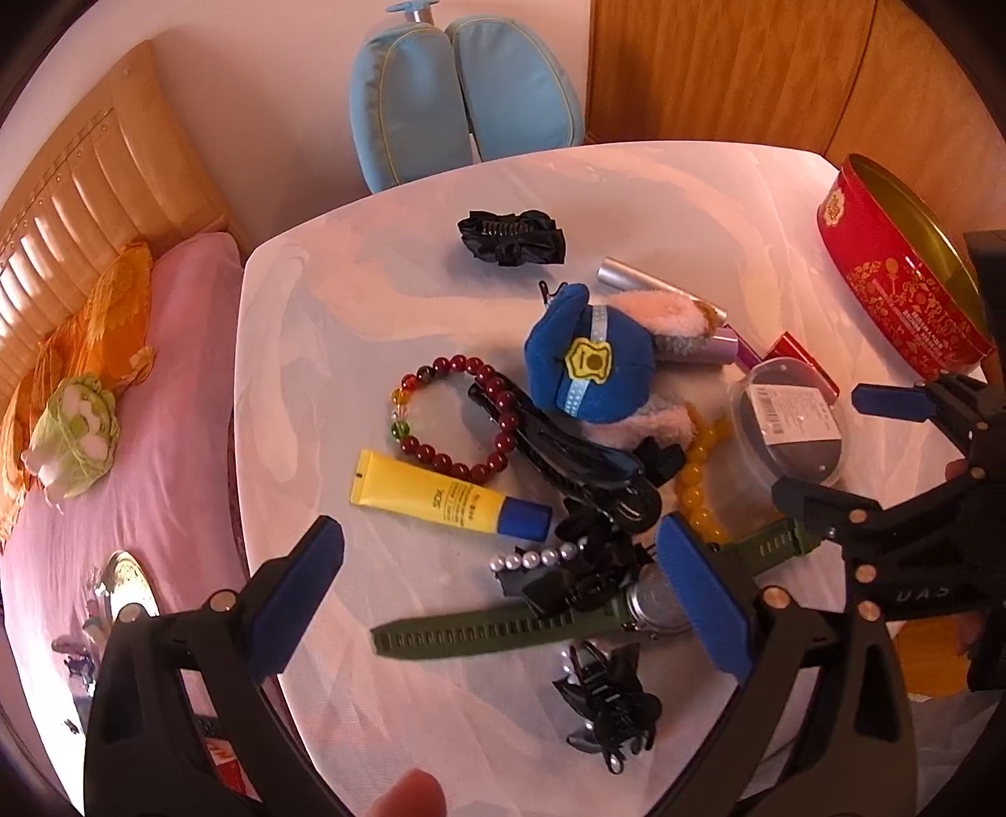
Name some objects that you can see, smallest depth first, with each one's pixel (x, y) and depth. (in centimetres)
- green strap watch: [773, 544], 14.8 cm
- round clear plastic container: [785, 419], 15.2 cm
- blue hat plush toy: [595, 364], 15.6 cm
- green strap watch: [512, 626], 15.7 cm
- yellow bead bracelet: [690, 494], 17.0 cm
- yellow tube: [380, 481], 18.2 cm
- silver tube: [721, 347], 18.8 cm
- silver tube: [620, 276], 21.8 cm
- black hair claw clip: [532, 236], 21.9 cm

